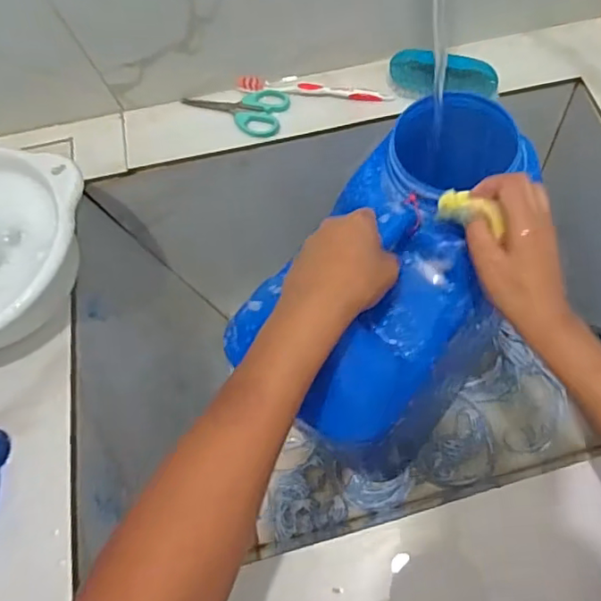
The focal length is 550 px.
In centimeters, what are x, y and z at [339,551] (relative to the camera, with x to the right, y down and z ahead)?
(3.8, 19.8, 45.7)

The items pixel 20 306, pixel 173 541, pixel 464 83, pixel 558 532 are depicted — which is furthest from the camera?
pixel 464 83

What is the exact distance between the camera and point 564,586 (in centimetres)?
42.1

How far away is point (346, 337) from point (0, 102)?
0.480 metres

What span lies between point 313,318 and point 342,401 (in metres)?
0.093

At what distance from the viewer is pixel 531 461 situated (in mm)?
828

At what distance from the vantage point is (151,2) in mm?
552

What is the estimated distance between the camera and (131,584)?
0.948 ft

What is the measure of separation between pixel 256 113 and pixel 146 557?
1.567ft

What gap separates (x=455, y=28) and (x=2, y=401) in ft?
1.963

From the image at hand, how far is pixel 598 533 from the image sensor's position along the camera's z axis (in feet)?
1.387

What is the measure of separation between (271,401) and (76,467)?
10.89 inches

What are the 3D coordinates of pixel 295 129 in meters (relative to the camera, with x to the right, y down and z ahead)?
(0.001, -0.193, 0.621)

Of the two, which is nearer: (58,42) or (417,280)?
(417,280)

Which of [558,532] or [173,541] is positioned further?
[558,532]

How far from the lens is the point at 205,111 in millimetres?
655

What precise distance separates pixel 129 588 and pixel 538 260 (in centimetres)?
30.7

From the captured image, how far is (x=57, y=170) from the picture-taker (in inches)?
21.64

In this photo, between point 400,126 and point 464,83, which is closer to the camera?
point 400,126

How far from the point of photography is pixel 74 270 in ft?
1.951

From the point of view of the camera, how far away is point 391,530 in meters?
0.458

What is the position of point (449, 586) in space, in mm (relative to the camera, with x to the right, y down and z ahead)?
(124, 227, 441)

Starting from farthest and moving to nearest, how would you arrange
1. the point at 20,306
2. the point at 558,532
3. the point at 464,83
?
the point at 464,83 > the point at 20,306 > the point at 558,532
